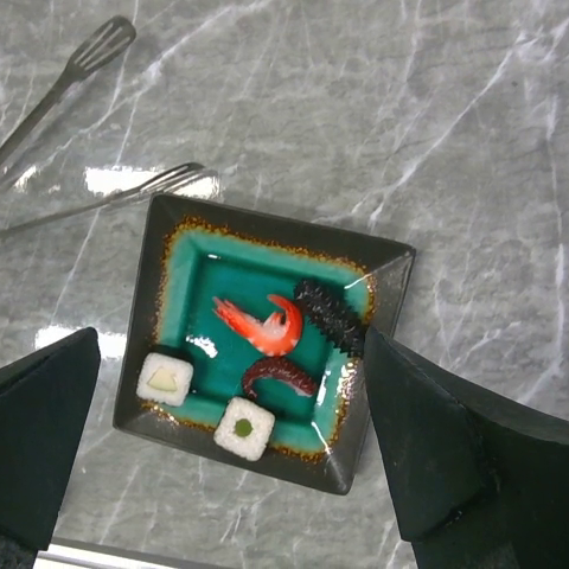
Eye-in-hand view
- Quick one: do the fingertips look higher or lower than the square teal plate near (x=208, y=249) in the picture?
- lower
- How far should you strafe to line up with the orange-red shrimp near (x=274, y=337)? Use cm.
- right 3 centimeters
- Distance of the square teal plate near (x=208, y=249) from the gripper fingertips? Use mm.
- 236 millimeters
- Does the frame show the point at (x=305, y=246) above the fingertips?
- yes
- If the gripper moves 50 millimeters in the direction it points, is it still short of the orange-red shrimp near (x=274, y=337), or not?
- yes
